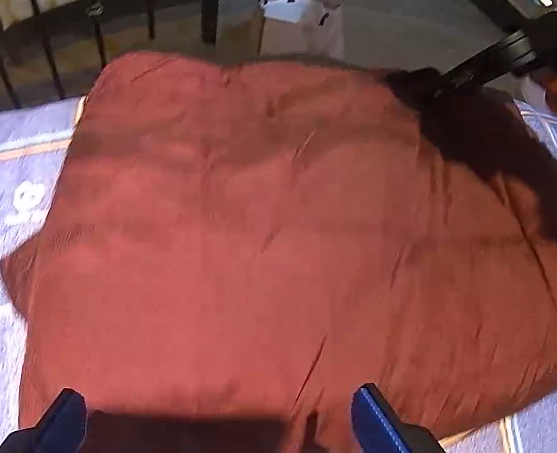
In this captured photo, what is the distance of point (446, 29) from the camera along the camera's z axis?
173.7 cm

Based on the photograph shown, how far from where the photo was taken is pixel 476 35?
5.942ft

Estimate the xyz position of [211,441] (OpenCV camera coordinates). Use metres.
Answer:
(-0.032, 0.109, 0.171)

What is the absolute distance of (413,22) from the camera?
66.31 inches

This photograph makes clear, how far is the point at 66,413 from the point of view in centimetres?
8.9

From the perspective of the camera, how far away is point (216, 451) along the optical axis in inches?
6.72

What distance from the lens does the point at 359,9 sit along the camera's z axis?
65.00 inches

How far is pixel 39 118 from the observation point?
0.299 meters

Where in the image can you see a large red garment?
[283, 251]

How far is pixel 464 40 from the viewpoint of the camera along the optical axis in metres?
1.724
